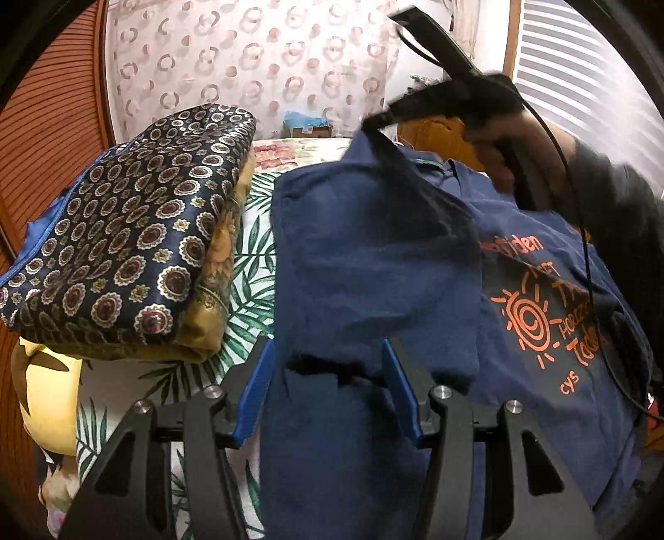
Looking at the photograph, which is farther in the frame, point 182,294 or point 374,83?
point 374,83

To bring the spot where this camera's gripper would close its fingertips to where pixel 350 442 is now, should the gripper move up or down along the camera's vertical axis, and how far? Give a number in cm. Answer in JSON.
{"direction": "down", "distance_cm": 4.2}

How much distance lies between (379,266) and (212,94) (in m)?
1.99

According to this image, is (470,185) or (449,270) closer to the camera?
(449,270)

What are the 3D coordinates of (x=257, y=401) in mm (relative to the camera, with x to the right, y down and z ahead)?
(-27, 47, 84)

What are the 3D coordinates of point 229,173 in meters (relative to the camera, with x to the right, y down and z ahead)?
(-0.066, -0.067, 0.149)

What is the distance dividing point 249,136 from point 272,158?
92.8 cm

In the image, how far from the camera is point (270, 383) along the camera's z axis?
112 mm

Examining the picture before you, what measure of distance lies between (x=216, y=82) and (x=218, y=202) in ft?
6.41

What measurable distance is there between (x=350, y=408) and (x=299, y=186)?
0.658 ft

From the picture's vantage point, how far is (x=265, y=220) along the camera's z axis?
23.2 cm

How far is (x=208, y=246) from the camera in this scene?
11.5cm

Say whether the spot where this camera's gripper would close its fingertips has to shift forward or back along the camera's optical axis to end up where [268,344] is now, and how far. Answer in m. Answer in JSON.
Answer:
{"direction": "back", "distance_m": 0.021}

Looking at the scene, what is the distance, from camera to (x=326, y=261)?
17.7 centimetres

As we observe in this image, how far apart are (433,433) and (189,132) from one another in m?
0.32

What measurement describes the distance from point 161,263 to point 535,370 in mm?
235

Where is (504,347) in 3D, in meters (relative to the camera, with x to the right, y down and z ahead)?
(0.123, 0.050, 0.145)

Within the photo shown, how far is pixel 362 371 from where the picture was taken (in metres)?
0.12

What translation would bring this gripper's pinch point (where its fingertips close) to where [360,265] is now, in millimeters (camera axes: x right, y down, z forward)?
(21, -42, 45)

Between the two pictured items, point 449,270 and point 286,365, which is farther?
point 449,270

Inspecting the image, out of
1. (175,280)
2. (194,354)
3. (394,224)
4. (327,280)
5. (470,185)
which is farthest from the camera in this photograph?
(470,185)

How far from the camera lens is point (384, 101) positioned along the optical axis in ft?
5.93

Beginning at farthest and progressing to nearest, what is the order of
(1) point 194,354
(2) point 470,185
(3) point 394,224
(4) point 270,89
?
1. (4) point 270,89
2. (2) point 470,185
3. (3) point 394,224
4. (1) point 194,354

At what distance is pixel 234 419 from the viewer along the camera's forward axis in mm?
65

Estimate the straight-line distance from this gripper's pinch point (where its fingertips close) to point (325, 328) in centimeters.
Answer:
1.1

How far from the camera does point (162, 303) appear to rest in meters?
0.08

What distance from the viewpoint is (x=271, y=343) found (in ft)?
0.37
